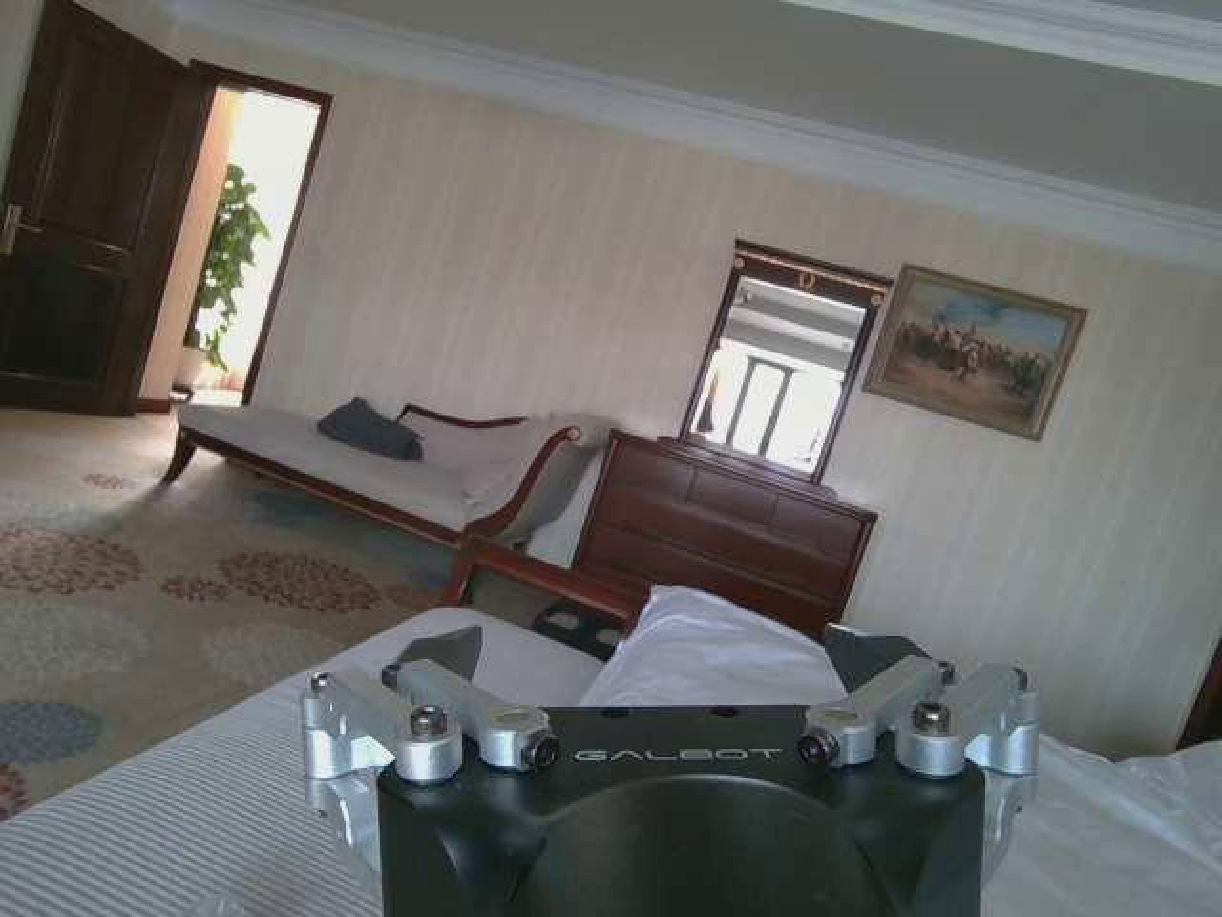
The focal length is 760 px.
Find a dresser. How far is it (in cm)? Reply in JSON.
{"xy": [680, 516], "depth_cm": 321.7}
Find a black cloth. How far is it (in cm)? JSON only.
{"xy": [354, 425], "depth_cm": 361.2}
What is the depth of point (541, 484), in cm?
311.9
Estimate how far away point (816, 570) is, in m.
3.108
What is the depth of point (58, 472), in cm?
308.5
